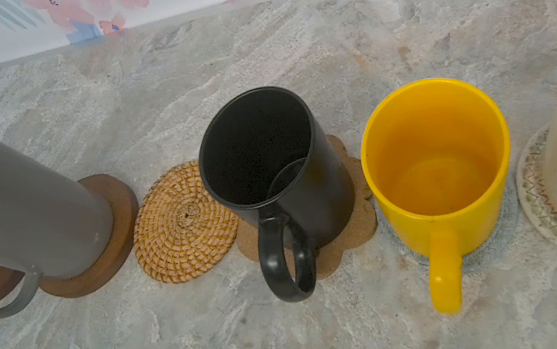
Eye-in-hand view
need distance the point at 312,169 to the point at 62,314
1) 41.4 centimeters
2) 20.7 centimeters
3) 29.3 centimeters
3
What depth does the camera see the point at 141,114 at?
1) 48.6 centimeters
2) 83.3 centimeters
1
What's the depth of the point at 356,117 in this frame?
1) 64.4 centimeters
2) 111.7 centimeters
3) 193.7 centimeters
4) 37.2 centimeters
4
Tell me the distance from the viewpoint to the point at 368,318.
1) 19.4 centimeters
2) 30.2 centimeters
2
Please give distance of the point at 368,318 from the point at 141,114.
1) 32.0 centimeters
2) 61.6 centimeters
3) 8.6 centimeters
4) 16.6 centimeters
1
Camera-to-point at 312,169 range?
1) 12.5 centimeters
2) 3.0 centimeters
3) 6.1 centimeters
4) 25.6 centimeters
4
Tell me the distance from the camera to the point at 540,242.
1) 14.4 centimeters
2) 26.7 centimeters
2
